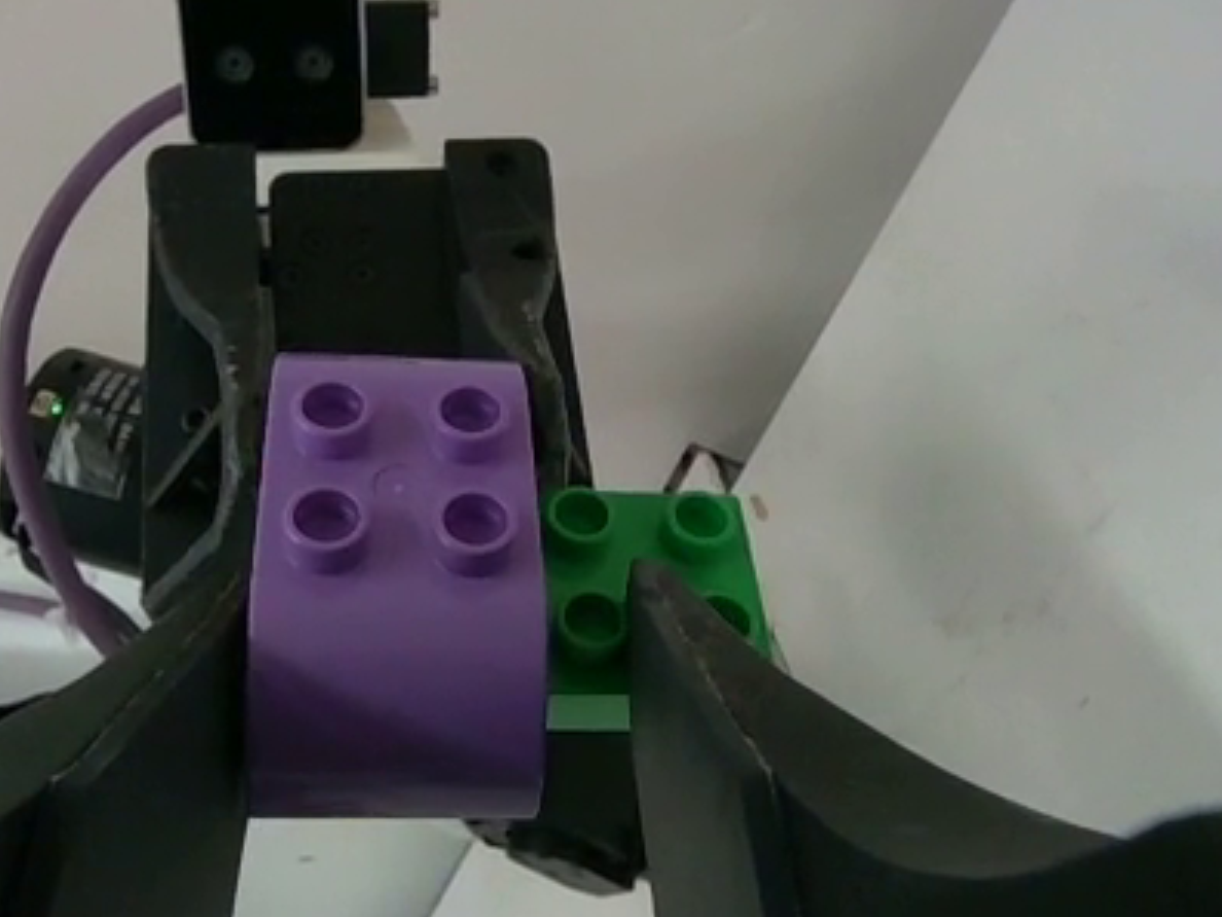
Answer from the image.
what length is the purple lego
In inches, please. Leave out the unit. -> 2.1
need distance the green brick near x=597, y=529 to the purple lego near x=399, y=575
In inches, please. Leave out the unit. -> 1.2
Can I get the width of the purple lego (inches)? Leave out the unit. -> 1.2
